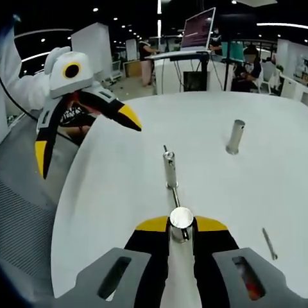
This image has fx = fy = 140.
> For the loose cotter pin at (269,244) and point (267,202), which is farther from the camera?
That's point (267,202).
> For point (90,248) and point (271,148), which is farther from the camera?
That's point (271,148).
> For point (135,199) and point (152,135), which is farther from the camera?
That's point (152,135).
